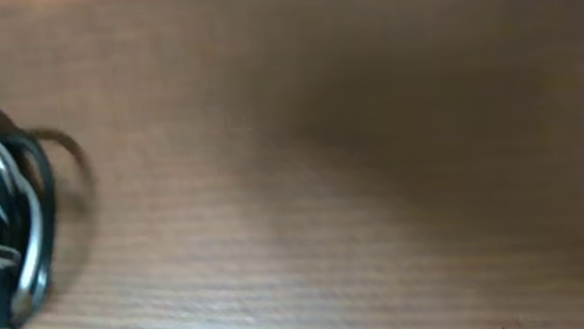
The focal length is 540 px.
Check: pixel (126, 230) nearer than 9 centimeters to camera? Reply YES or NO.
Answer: NO
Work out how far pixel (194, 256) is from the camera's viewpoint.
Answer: 20.2 centimeters or so.
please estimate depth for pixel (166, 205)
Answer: It's about 20.5 centimeters away.
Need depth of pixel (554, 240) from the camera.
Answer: The camera is 19.3 centimeters from pixel (554, 240).
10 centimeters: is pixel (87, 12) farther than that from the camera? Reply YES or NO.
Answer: YES
